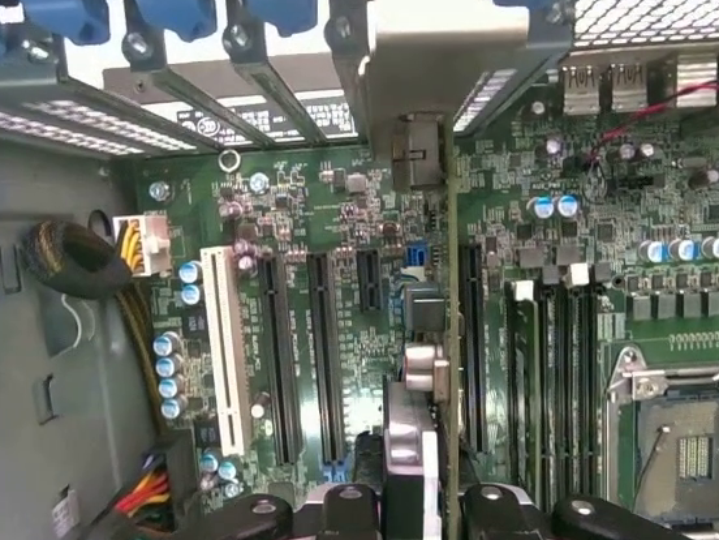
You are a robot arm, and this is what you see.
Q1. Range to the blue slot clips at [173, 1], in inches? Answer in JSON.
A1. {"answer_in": 3.6}

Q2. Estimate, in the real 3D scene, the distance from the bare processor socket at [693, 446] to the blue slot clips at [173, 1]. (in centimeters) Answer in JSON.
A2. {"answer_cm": 24.8}

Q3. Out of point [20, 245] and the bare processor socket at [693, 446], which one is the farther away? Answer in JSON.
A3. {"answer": "bare processor socket at [693, 446]"}

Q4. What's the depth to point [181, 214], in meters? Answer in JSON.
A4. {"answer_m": 0.215}

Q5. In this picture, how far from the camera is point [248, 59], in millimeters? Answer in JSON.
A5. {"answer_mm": 106}

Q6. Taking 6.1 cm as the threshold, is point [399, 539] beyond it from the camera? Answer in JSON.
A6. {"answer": true}

